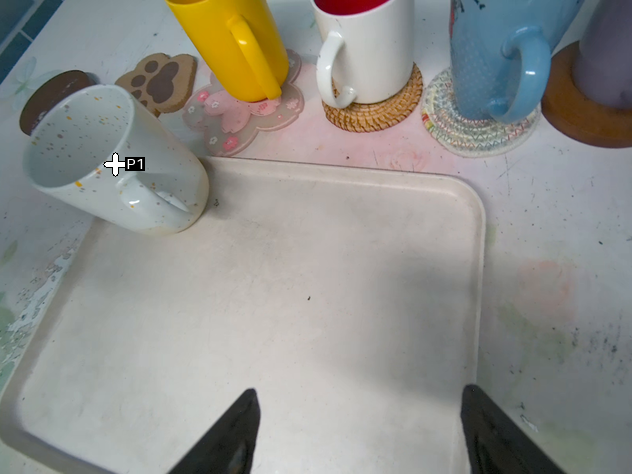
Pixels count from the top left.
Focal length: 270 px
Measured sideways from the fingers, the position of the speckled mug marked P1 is 0.168 m left.
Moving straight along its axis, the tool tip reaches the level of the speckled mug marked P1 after 0.125 m.
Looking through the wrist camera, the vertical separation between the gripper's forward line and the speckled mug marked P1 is 0.053 m up.
